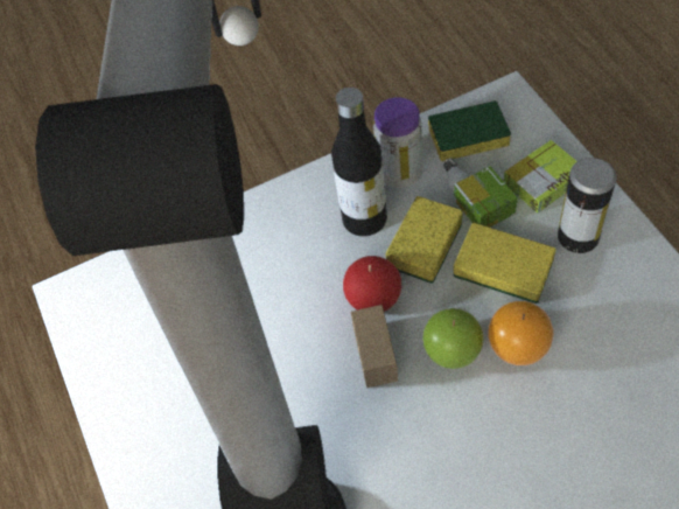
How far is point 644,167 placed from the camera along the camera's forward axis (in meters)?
1.888

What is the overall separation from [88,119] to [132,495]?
63.4 centimetres

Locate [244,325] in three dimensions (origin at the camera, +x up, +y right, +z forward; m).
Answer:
(-0.045, -0.061, 0.549)

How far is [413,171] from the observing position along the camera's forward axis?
44.03 inches

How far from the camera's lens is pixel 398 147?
3.509ft

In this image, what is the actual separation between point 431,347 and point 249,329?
1.445 feet

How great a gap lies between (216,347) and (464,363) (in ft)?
1.571

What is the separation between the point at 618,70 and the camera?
2.052 m

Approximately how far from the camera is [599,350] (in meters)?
0.990

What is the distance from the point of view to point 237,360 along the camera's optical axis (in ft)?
1.850

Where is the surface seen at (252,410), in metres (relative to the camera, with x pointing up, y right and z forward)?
(-0.112, -0.062, 0.616)

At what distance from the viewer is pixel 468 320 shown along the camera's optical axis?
3.155 ft

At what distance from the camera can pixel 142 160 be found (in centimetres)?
41.6

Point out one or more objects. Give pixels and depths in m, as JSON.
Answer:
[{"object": "jar", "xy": [399, 141], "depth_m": 1.061}, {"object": "sponge", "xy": [425, 238], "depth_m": 1.061}, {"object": "bottle", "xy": [358, 168], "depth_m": 0.993}]

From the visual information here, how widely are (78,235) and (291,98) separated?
1714 millimetres
